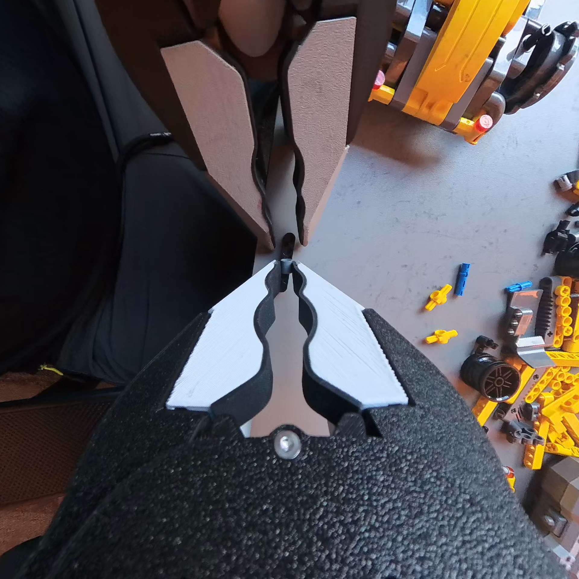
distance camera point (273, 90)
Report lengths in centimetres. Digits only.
15.4
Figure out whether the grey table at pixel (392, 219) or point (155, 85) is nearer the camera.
point (155, 85)
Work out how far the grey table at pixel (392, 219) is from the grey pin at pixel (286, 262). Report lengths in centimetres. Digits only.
8.4
